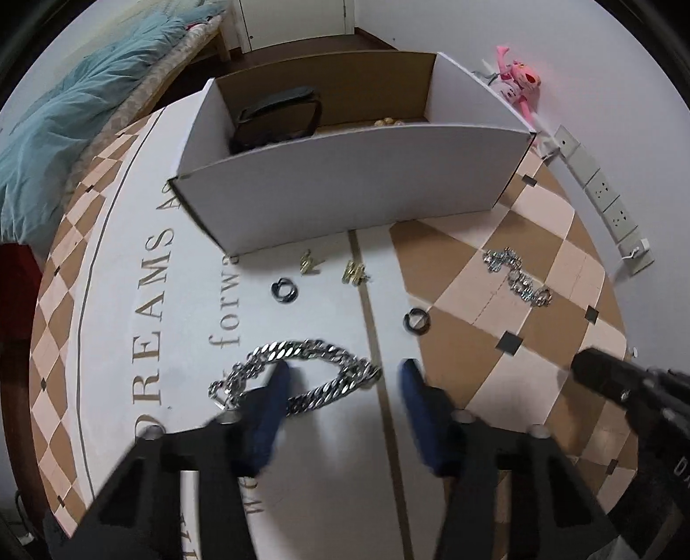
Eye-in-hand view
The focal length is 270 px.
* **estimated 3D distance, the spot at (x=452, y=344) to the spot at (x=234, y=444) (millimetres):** 111
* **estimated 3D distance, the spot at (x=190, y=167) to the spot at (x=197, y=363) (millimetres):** 103
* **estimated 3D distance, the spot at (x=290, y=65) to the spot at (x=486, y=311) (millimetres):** 211
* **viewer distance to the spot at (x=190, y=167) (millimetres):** 104
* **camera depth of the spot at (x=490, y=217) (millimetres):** 163
